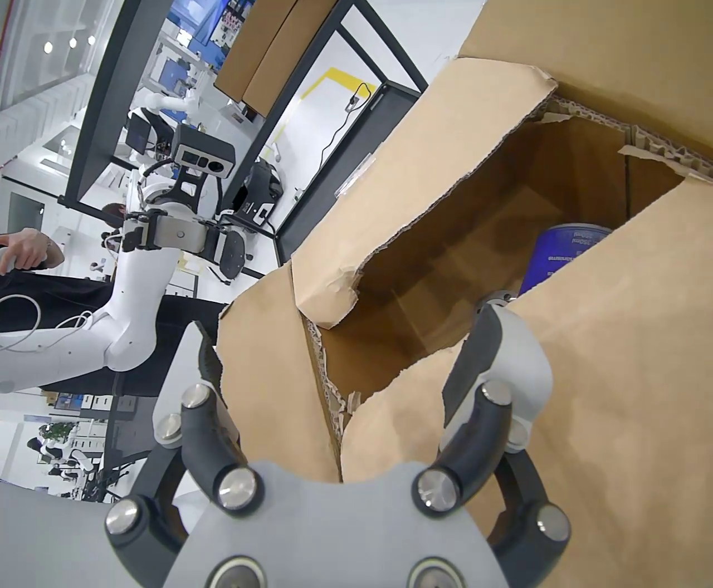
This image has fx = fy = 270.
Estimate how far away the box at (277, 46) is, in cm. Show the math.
True span ≈ 12.5 cm
Opposite edges: (243, 25), (299, 59)
Apparent span = √((299 − 243)² + (59 − 25)²) = 66 px
Depth = focal length × true span ÷ apparent span = 270 × 12.5 ÷ 66 = 51.1 cm
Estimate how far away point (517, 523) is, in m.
0.064
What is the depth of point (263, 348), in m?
0.259
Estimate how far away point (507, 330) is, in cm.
8.4
